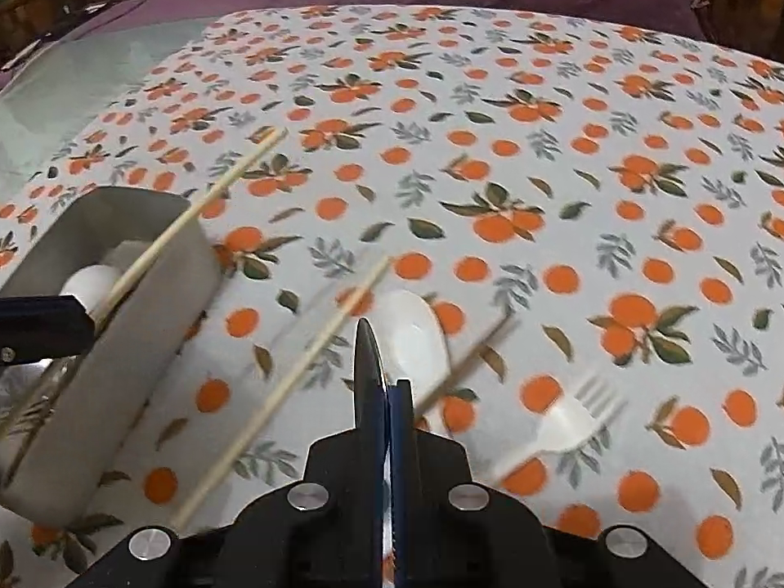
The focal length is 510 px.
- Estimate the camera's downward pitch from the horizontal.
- 51 degrees.
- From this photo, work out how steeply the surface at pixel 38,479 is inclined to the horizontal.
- 88 degrees.
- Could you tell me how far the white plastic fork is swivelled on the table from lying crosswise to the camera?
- 37 degrees.
